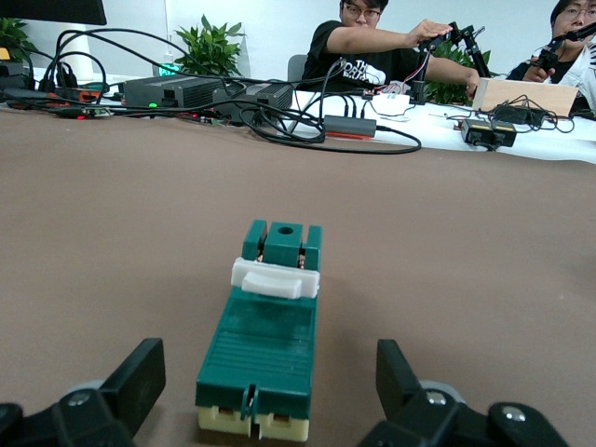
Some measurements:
- camera-nearest of point column 184, row 87 and point column 539, row 421: point column 539, row 421
- point column 18, row 308 camera distance (m): 0.20
- range to point column 147, row 256 (m): 0.26
